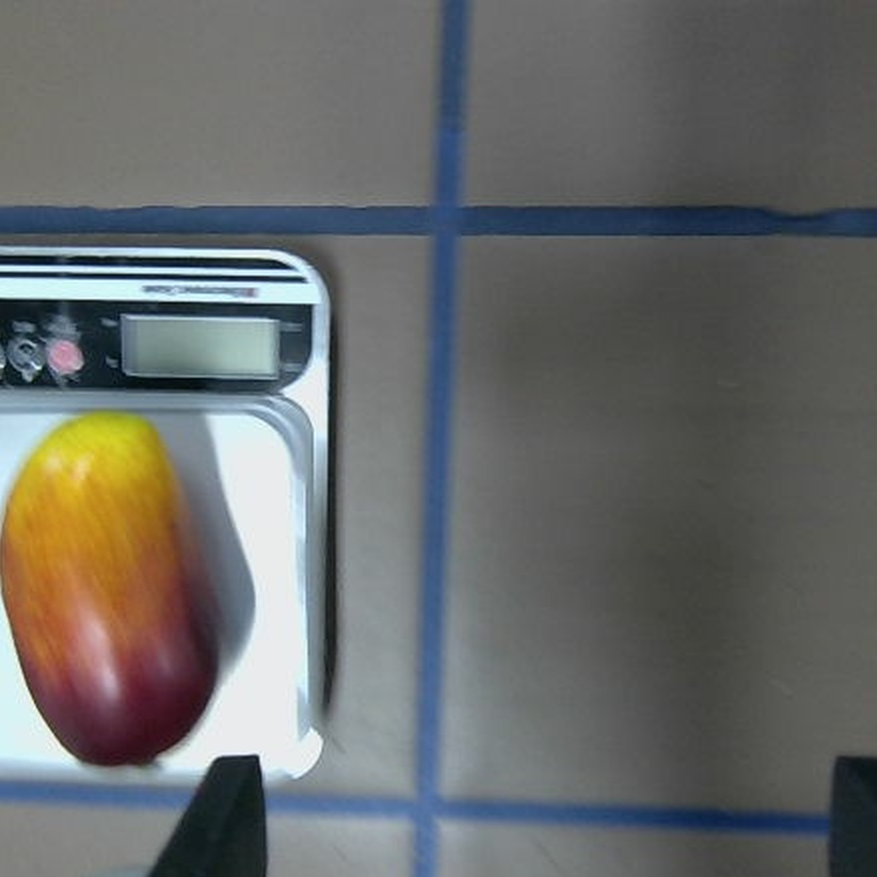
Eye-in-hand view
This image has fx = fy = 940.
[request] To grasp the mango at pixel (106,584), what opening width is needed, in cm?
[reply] 6.6cm.
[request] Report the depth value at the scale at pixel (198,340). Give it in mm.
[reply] 350mm.
